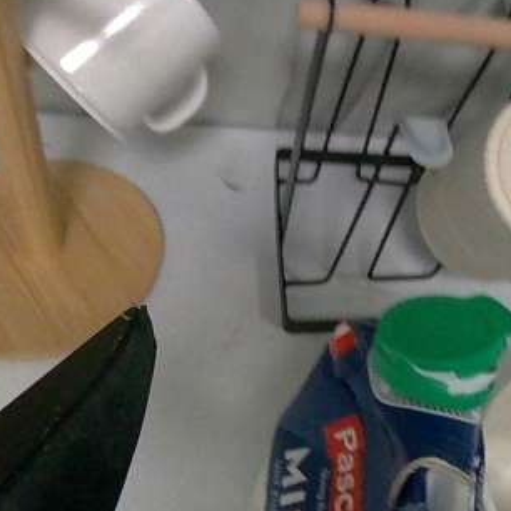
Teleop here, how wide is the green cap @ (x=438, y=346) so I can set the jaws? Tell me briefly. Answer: 3.0cm or so.
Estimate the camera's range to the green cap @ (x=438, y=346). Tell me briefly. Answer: I'd say 15.7cm.
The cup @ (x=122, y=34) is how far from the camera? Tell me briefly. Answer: Approximately 27.8cm.
